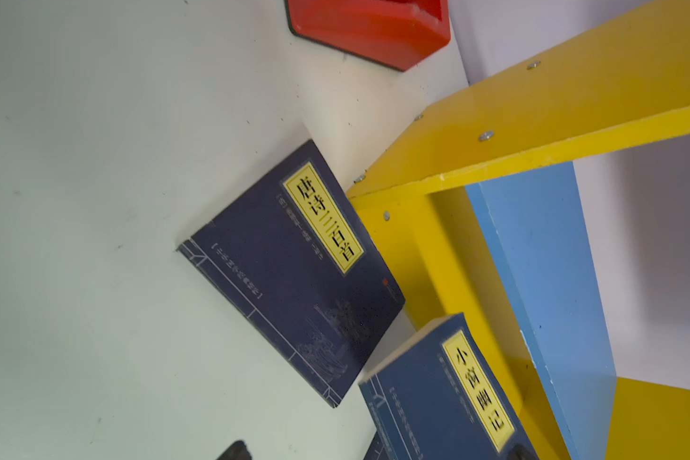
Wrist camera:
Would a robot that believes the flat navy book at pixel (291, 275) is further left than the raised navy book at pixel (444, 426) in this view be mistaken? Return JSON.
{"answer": "no"}
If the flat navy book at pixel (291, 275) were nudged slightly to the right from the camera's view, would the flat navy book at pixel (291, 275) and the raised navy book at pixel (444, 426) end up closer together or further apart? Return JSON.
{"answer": "closer together"}
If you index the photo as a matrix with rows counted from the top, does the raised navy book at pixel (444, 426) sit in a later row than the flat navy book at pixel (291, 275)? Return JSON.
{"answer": "yes"}
